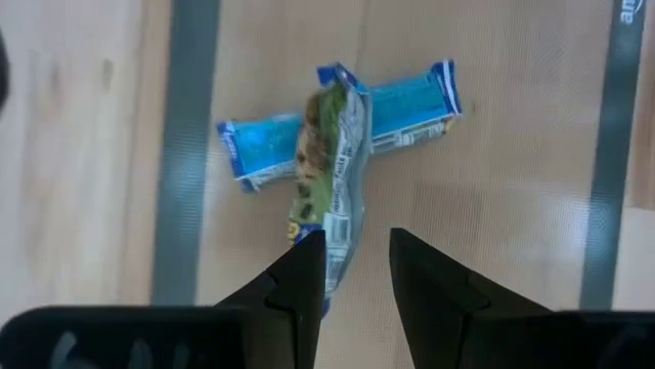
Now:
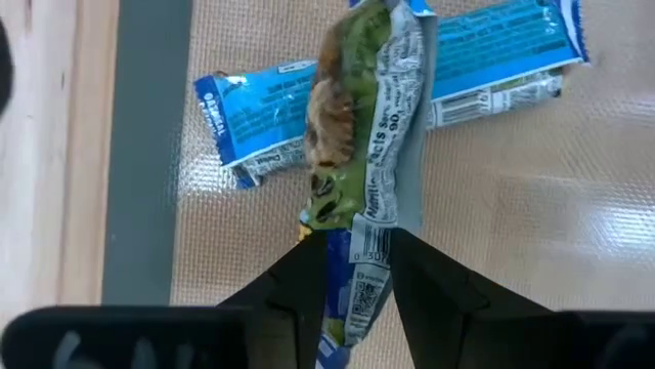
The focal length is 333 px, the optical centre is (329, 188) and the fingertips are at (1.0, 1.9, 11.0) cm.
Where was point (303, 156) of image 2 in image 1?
[290, 172]
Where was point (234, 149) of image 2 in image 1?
[243, 168]
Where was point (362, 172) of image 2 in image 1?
[330, 182]
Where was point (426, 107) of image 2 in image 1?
[367, 143]
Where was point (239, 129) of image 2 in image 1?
[247, 156]
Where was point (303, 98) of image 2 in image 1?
[289, 137]
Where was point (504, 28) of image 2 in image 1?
[406, 95]
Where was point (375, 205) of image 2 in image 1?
[337, 204]
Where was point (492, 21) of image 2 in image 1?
[400, 91]
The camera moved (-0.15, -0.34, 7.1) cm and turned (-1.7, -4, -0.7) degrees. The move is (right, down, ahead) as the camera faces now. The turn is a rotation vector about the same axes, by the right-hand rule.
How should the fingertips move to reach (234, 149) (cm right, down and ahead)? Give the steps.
Same point in image 1: (243, 168)
Lens distortion: small
Corrected for the turn = (243, 168) rotated by (1.7, 4, 0.7) degrees = (268, 158)
Shift in x = 268 - 234 = 34 px
Pixels from centre = 268 - 329 = -61 px
Depth = (focal length * move right - pixels from centre * move ahead) / shift = (333 * (-0.15) - (-61) * 7.1) / 34 = (-49.95 - (-433.1)) / 34 = 383.15 / 34 = 11.3 cm
Right of the camera = (x - centre x) * depth / focal length = (234 - 329) * 11.3 / 333 = -3.2 cm
Down from the camera = (y - centre y) * depth / focal length = (149 - 188) * 11.3 / 333 = -1.3 cm
Offset = (right, down, depth) - fingertips = (-3.2, -1.3, 11.3) - (1.0, 1.9, 11.0) = (-4.2, -3.2, 0.3) cm
Would the fingertips close on that exact spot? no
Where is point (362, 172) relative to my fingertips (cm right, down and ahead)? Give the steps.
Same point in image 1: (330, 182)
Lens distortion: small
Corrected for the turn = (330, 182) rotated by (1.7, 4, 0.7) degrees = (353, 172)
Shift in x = 353 - 362 = -9 px, too small to triangulate
Depth by eye: about 9.8 cm
Right of the camera = (x - centre x) * depth / focal length = (362 - 329) * 9.8 / 333 = 1.0 cm
Down from the camera = (y - centre y) * depth / focal length = (172 - 188) * 9.8 / 333 = -0.5 cm
Offset = (right, down, depth) - fingertips = (1.0, -0.5, 9.8) - (1.0, 1.9, 11.0) = (0.0, -2.4, -1.2) cm
Would the fingertips close on that exact spot? no
